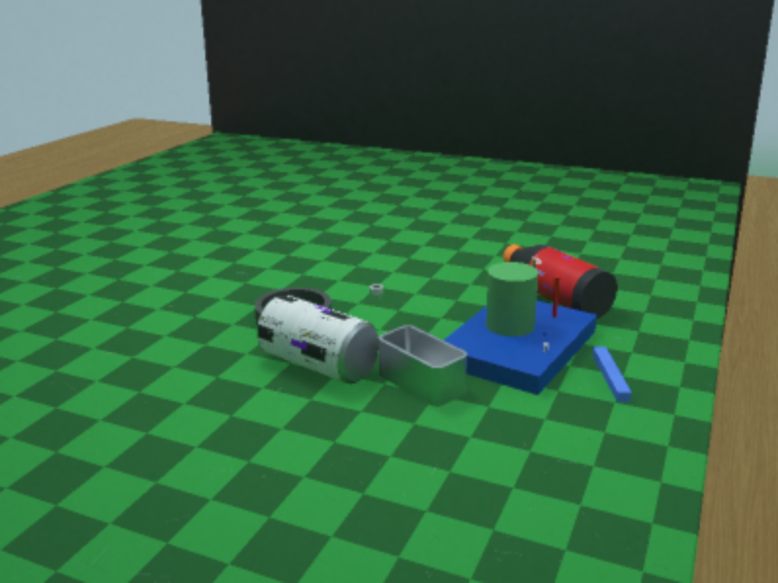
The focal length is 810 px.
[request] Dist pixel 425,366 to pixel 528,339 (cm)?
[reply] 15 centimetres
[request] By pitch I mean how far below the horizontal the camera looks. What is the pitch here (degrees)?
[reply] 24 deg
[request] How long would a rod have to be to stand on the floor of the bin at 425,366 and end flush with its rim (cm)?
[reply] 4 centimetres
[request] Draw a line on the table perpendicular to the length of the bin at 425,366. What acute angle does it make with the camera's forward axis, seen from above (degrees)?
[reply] 49 deg
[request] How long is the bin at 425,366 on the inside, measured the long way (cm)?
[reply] 9 centimetres
